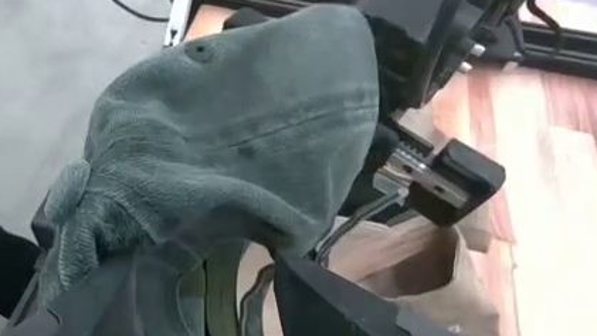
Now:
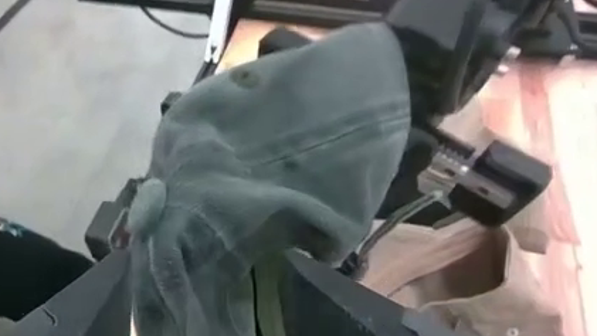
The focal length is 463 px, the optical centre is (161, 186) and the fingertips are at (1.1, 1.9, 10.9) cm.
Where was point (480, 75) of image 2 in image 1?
[444, 71]
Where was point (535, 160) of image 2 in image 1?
[491, 161]
